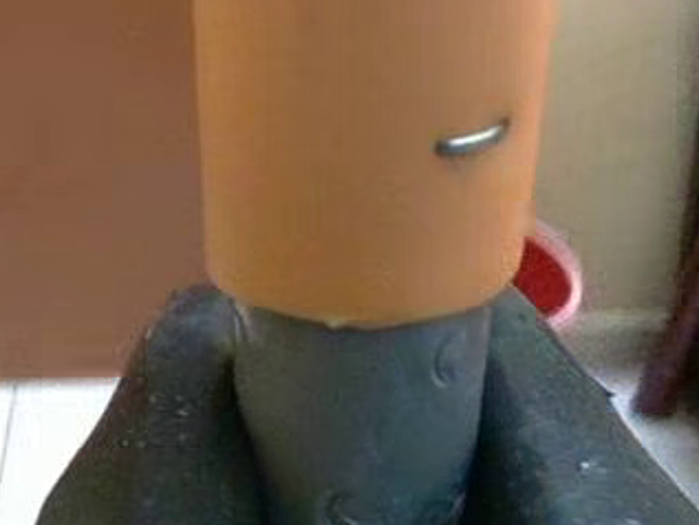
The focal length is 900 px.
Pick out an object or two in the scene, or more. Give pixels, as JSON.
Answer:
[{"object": "orange handle", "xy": [375, 27]}]

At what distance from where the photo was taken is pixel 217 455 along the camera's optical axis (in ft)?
0.213

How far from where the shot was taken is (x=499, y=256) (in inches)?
2.48

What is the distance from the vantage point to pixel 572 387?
71 mm

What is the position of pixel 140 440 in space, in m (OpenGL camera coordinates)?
(-0.015, -0.013, -0.064)

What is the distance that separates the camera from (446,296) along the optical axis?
0.200 feet

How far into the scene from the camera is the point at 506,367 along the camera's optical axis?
2.83 inches

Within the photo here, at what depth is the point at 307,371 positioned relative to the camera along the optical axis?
0.205ft

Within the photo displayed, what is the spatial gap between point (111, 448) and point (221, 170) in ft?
0.072

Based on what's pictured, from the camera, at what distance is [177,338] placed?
0.073m

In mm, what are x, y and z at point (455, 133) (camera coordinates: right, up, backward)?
(7, 8, -58)

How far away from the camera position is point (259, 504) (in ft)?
0.221
